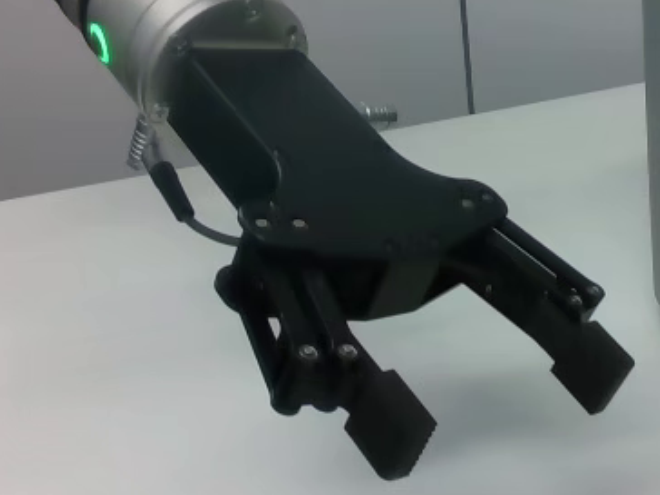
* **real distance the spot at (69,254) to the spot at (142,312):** 9.2 centimetres
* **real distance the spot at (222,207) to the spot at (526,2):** 30.6 centimetres
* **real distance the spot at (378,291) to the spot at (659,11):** 16.6 centimetres
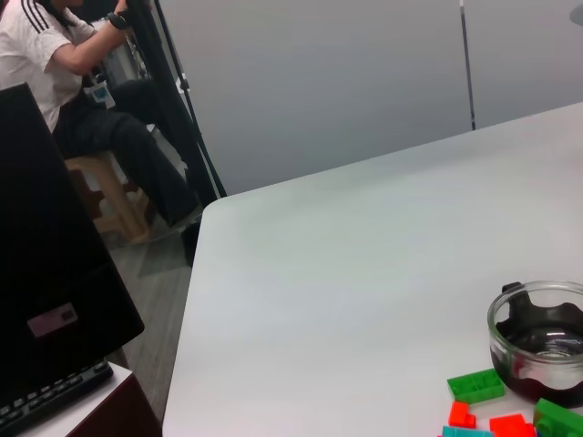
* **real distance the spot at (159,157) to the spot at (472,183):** 160.5 centimetres
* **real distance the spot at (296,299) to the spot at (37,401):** 45.1 centimetres
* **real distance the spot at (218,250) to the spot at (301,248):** 9.9 centimetres
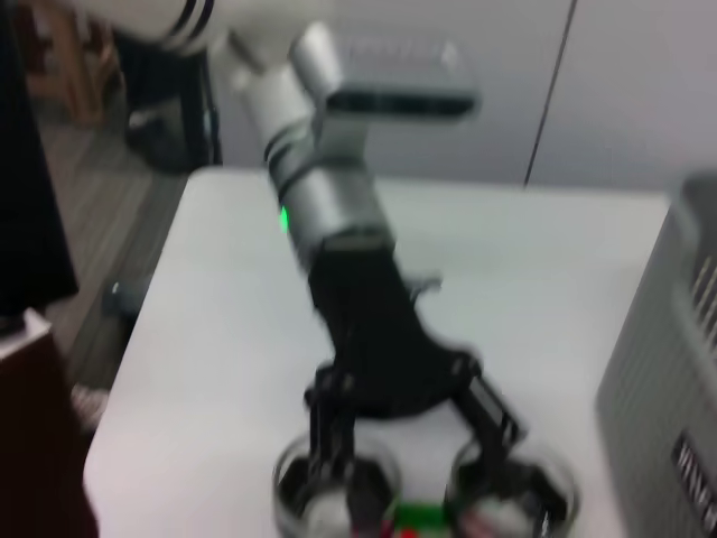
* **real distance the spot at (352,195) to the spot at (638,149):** 55.3 centimetres
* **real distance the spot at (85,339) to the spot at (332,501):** 113.5 centimetres
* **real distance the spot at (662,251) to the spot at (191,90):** 81.8 centimetres
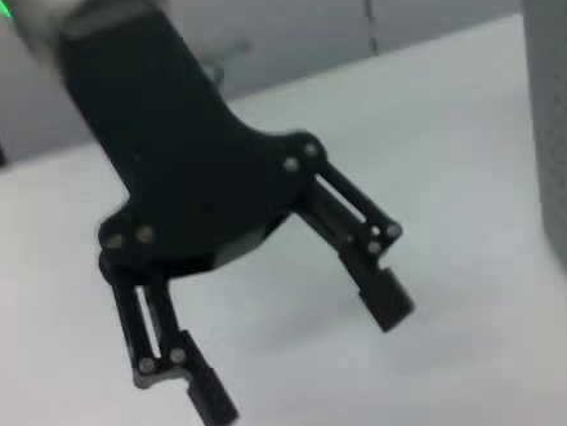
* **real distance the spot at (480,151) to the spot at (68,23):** 30.1 centimetres
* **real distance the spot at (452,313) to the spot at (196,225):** 16.9 centimetres
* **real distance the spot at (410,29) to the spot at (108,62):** 52.9 centimetres
